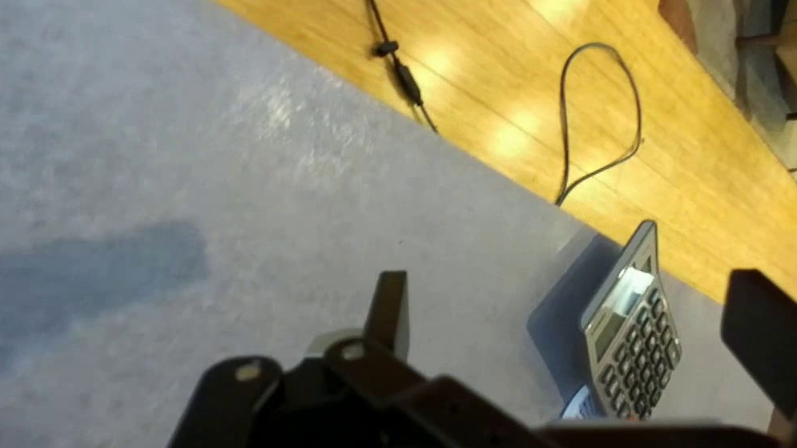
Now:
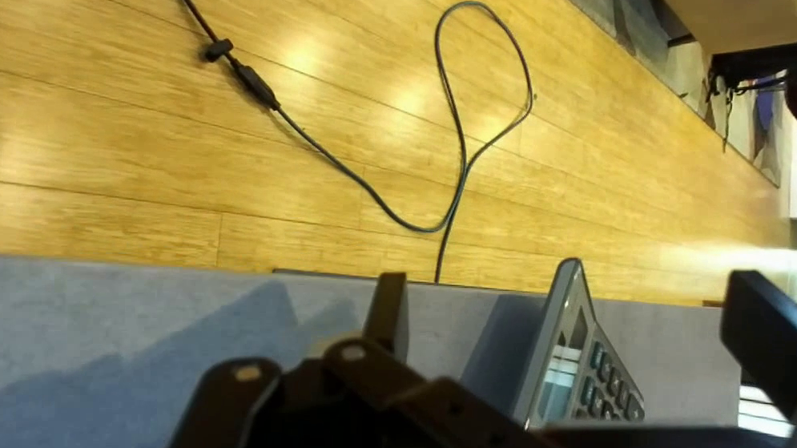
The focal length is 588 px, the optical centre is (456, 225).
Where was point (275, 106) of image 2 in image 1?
[419, 103]
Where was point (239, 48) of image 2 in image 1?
[403, 50]
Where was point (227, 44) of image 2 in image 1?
[395, 45]
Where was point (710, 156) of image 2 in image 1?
out of view
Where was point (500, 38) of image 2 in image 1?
[621, 81]
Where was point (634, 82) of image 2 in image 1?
[744, 147]
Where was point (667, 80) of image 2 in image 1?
[779, 152]
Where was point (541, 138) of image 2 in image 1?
[639, 180]
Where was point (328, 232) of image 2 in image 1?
hidden
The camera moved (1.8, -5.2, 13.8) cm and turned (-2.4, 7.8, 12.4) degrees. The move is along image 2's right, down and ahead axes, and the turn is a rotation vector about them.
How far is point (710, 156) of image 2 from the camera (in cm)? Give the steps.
Match in image 1: out of view, so can't triangulate
Depth: about 267.0 cm
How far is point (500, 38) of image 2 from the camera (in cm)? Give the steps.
Match in image 1: (621, 81)
Lens distortion: small
Without the rotation = (621, 81) rotated by (2.4, -7.8, -12.4) degrees = (503, 35)
Disparity in x = 503 - 500 = 3 px, too small to triangulate
Depth: about 140.3 cm
